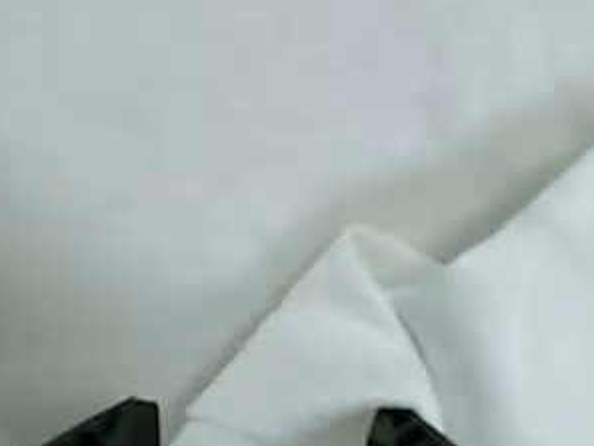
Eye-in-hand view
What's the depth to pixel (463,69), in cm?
13.4cm
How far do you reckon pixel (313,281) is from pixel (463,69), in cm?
3.8cm
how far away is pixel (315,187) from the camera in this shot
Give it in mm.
138mm
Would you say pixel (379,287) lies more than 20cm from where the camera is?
Nope
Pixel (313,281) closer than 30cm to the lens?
Yep
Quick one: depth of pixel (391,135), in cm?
13.6cm
